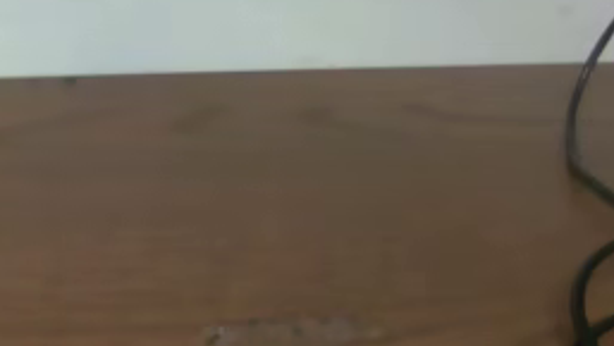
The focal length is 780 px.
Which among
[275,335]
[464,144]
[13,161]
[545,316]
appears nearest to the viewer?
[275,335]

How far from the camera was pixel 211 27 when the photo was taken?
607 millimetres

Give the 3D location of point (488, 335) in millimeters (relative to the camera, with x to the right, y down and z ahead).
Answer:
(81, 75, 374)

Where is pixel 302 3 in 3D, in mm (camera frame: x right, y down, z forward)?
(-6, -130, 609)

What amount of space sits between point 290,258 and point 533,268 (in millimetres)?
123

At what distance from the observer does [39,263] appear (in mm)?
396

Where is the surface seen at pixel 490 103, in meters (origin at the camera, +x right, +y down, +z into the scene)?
(0.129, -0.049, 0.593)

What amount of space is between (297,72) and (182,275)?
10.75 inches

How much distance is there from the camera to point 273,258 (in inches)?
16.29

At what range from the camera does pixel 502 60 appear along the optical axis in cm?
65.6

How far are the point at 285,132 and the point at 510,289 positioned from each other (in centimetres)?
19.8

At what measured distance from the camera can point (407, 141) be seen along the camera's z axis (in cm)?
53.5

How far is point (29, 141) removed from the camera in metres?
0.511

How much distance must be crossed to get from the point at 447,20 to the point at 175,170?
0.870 ft

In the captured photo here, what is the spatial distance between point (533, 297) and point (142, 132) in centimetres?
27.4

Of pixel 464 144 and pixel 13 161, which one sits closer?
pixel 13 161

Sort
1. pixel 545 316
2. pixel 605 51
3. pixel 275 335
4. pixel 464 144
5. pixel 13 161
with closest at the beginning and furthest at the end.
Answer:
pixel 275 335 → pixel 545 316 → pixel 13 161 → pixel 464 144 → pixel 605 51

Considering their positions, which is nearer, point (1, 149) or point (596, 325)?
point (596, 325)

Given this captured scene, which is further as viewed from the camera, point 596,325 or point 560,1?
point 560,1

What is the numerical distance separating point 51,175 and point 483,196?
0.863 feet

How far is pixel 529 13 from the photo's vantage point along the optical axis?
64.0 cm

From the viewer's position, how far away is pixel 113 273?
39.4 centimetres

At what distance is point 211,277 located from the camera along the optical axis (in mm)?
396
